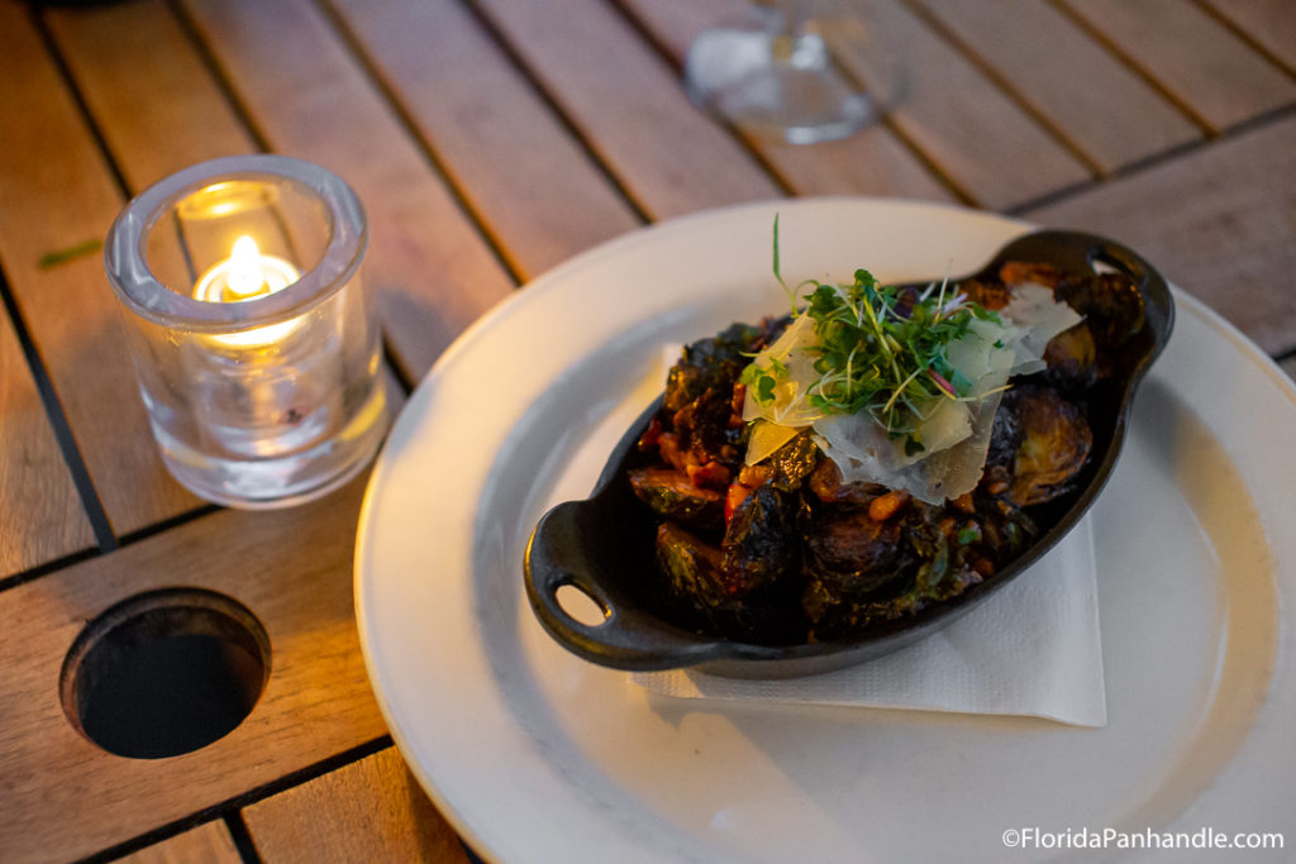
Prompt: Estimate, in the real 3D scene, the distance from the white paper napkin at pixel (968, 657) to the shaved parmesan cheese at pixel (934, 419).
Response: 0.068 m.

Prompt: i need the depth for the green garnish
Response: 0.485 m.

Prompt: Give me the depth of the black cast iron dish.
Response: 0.493 m.

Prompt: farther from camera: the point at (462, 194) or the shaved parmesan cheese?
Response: The point at (462, 194).

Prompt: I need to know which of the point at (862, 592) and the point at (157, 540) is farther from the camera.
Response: The point at (157, 540).

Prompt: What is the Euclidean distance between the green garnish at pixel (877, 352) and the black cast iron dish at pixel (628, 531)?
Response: 0.085 m.

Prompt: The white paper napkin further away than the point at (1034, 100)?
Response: No.

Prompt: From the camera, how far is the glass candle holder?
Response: 0.495 m.

